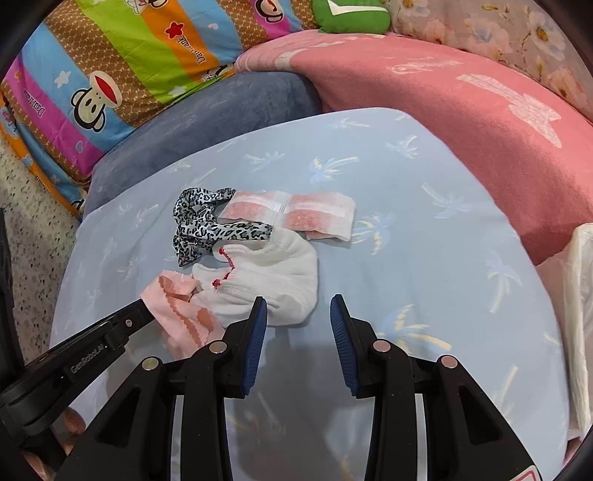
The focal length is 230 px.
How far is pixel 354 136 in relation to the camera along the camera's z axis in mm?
248

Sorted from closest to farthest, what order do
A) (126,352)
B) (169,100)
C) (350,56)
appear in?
(126,352), (350,56), (169,100)

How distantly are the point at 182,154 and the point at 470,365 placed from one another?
59.0 cm

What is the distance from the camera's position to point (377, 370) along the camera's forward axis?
0.069 m

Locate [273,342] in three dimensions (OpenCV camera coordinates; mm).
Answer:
(-16, 62, 143)

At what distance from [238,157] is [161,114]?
66.6 centimetres

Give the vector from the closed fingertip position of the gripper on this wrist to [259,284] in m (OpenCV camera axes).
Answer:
(-0.025, -0.015, 0.012)

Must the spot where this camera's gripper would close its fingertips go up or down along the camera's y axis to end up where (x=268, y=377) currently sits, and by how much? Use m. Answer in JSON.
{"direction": "down", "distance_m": 0.046}

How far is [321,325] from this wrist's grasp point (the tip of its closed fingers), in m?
0.023

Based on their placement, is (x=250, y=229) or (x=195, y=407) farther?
(x=250, y=229)

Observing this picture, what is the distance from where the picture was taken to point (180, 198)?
0.653 ft

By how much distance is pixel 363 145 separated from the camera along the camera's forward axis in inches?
9.25

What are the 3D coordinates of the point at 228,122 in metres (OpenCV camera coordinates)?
(-0.169, -0.309, 0.480)

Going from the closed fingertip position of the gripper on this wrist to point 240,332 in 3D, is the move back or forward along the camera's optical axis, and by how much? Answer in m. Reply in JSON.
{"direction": "back", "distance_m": 0.040}

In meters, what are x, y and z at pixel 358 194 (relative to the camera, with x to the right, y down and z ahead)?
(0.054, -0.048, 0.196)

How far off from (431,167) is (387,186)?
0.063 m

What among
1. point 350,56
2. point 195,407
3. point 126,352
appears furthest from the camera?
point 350,56

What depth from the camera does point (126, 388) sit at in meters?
0.049

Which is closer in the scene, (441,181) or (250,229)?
(250,229)

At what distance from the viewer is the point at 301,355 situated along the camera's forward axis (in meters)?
0.135

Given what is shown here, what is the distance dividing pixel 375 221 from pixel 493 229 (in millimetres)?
113

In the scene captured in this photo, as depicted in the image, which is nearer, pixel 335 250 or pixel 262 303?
pixel 262 303

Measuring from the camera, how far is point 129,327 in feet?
0.391

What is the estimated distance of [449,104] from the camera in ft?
0.764

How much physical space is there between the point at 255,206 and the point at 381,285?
0.383 feet

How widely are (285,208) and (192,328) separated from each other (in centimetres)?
11.7

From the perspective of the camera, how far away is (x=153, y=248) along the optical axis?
0.219m
